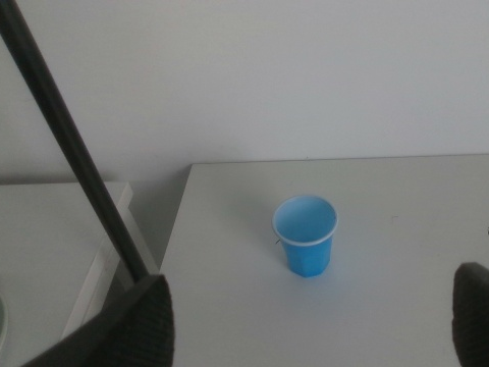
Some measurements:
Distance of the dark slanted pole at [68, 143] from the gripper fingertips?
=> About 0.367m
